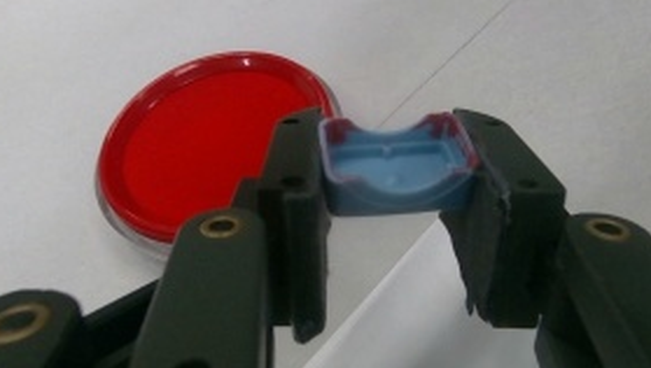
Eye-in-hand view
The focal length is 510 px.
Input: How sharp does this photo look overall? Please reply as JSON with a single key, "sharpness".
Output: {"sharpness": "somewhat soft"}
Input: Tell me the distance between the camera and the red dish @ (211, 147). In cm, please.
Output: 16cm
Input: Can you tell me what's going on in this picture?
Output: A dark gripper is holding a small blue plastic piece with reddish marks on its edges, with a round red dish-like object on a pale surface behind it.
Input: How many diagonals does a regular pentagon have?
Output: A regular pentagon has five diagonals.
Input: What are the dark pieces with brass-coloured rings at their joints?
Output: Parts of a gripper
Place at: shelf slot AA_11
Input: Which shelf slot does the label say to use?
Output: AA_11
